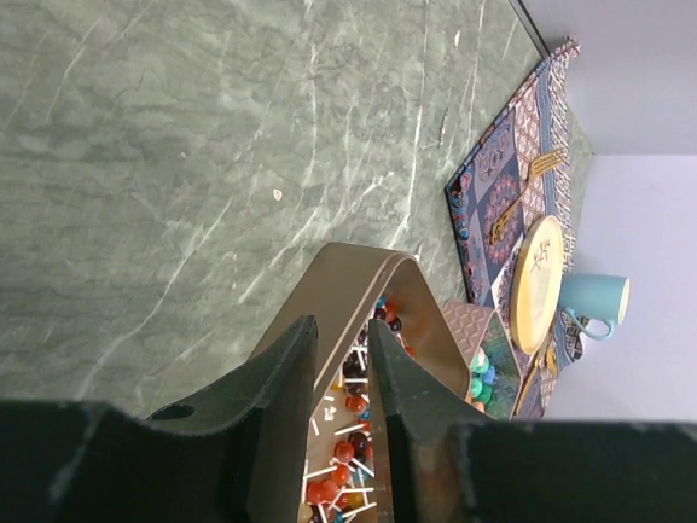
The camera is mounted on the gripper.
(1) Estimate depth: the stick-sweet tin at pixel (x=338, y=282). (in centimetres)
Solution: 28.4 cm
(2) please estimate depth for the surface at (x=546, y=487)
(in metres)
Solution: 0.031 m
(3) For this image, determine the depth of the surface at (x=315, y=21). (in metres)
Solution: 0.285 m
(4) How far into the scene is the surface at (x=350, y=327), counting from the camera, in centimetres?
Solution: 25.8 cm
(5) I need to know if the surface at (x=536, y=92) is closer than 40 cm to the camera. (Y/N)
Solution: N
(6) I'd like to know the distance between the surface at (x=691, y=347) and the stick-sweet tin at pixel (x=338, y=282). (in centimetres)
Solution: 81.5 cm
